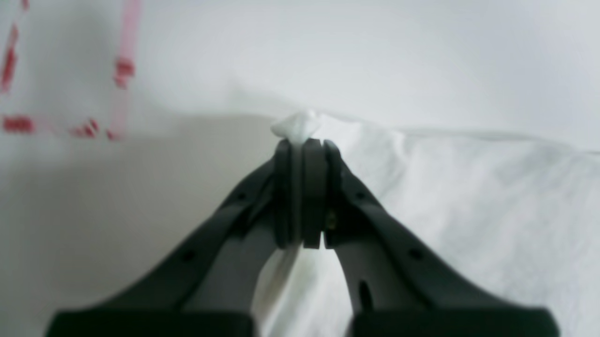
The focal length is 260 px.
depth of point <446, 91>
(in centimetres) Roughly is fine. 17
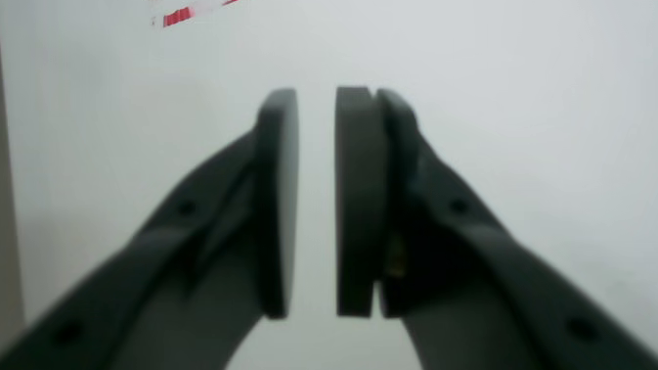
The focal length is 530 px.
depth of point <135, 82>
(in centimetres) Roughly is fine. 36
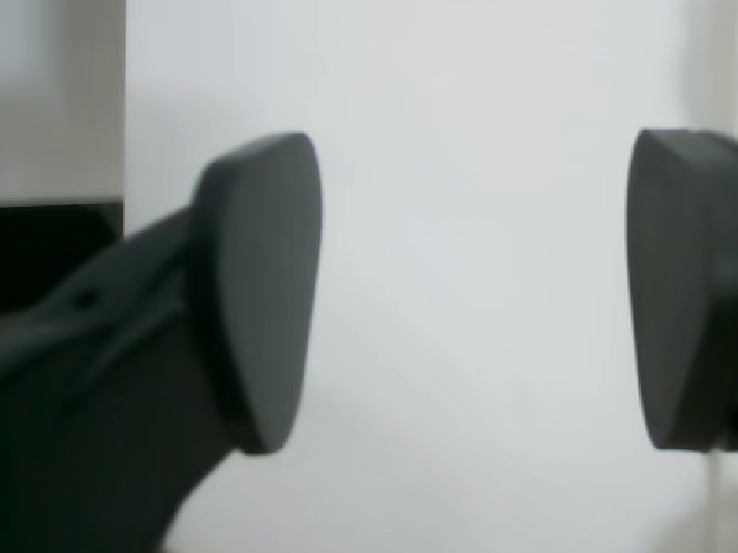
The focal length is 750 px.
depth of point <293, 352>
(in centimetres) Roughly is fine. 11
